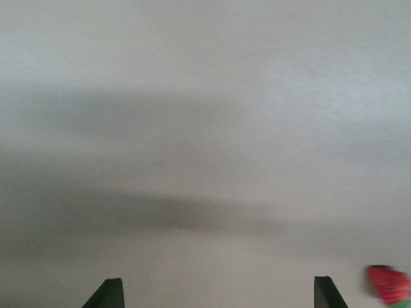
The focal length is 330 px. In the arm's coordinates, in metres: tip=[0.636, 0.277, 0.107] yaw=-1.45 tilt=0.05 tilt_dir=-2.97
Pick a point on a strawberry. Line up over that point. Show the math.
Strawberry: pixel (390, 286)
Going straight down, the gripper lands at: (226, 215)
Offset right in the picture ≈ 0.134 m
Offset up in the picture ≈ -0.059 m
Picture right, in the arm's axes = (cos(yaw), sin(yaw)) = (cos(-1.45), sin(-1.45)) = (0.121, -0.993)
Picture up, in the arm's axes = (-sin(yaw), cos(yaw)) = (0.993, 0.121)
Move = offset right × picture right + offset up × picture up = 0.134 × (0.121, -0.993) + (-0.059) × (0.993, 0.121) = (-0.042, -0.140) m
Target = tip + move = (0.636, 0.277) + (-0.042, -0.140) = (0.594, 0.137) m
Length of the move = √((-0.042)² + (-0.140)²) = 0.146 m
Lined up to begin with (within 0.02 m)? 0.146 ≥ 0.02, so no
